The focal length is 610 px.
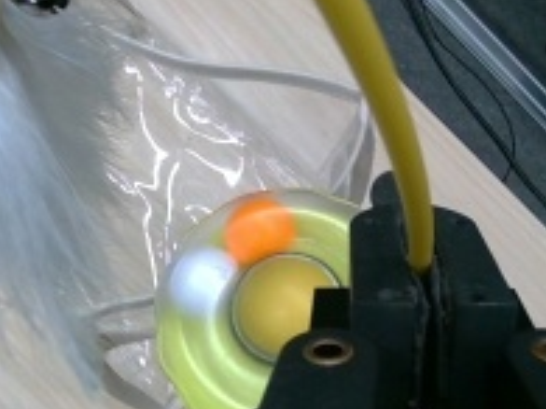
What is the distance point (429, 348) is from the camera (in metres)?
0.084

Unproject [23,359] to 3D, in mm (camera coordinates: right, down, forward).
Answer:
(-173, 110, 451)

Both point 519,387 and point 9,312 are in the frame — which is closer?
point 519,387

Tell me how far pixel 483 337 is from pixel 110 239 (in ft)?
1.408

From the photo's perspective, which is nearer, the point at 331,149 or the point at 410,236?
the point at 410,236

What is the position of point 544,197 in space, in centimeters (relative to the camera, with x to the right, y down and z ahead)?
(58.0, -1.6, 123.6)

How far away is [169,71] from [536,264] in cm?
35.9

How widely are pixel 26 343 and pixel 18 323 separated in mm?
15

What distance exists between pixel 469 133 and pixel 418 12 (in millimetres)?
289

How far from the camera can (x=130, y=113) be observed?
505mm

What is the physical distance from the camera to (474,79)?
1283 mm

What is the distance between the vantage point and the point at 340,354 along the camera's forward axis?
75mm

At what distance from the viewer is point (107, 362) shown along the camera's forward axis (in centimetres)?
45.6

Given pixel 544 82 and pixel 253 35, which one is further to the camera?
pixel 544 82

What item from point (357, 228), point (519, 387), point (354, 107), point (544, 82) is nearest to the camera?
point (519, 387)

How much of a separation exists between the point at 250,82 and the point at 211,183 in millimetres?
95

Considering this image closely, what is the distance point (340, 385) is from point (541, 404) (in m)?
0.021

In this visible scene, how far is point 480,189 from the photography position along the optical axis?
1.746 feet

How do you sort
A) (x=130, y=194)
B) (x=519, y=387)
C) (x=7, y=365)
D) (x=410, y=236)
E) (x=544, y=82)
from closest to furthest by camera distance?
1. (x=519, y=387)
2. (x=410, y=236)
3. (x=7, y=365)
4. (x=130, y=194)
5. (x=544, y=82)

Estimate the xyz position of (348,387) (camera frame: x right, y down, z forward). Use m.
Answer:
(0.008, 0.020, 0.066)

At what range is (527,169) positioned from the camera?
1247 mm

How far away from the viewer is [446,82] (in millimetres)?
1274

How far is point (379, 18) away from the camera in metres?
1.291
